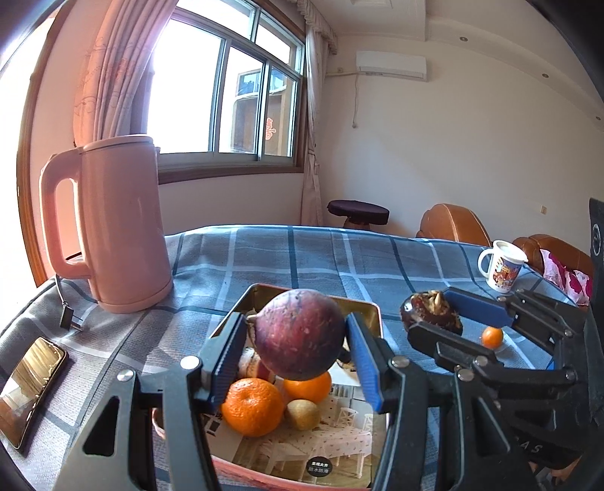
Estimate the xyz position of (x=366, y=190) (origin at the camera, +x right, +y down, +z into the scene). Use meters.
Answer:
(0.792, -0.753, 2.415)

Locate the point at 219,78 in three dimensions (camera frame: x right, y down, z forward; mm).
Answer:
(-480, -1138, 1076)

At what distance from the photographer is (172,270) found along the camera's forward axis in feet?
1.184

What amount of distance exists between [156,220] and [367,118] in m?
2.556

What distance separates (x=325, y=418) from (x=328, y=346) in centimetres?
10.8

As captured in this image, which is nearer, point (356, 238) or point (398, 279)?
point (398, 279)

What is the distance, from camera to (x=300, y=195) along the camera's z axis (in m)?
2.426

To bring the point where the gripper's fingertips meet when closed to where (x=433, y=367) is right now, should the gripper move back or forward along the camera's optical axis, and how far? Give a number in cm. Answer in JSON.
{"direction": "forward", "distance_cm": 7.4}

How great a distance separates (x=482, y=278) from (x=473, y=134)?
2.347 metres

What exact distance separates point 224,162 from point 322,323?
4.995 ft

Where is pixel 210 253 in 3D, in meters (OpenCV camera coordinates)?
(-0.146, -0.009, 0.378)

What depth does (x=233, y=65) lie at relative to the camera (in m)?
1.152

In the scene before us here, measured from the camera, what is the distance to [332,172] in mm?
2486

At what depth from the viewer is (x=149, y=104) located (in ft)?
2.445

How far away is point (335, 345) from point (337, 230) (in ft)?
1.168

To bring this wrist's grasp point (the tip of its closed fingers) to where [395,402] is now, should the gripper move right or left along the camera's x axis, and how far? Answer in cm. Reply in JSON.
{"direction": "right", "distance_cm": 3.4}

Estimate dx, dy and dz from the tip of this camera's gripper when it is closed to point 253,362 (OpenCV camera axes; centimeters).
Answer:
(-3.5, 5.1, 4.4)

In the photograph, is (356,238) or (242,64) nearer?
(356,238)

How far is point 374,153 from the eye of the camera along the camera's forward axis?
222.9 centimetres

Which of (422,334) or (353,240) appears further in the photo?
(353,240)

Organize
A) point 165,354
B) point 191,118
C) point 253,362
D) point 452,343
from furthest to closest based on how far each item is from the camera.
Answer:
point 191,118 → point 165,354 → point 253,362 → point 452,343

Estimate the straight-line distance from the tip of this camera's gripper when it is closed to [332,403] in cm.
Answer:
10.7

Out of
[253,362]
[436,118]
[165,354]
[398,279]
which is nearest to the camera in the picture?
[253,362]

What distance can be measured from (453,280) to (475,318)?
352 mm

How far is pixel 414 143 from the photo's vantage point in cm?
200.3

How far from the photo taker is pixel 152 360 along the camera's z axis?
0.620ft

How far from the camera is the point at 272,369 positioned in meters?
0.108
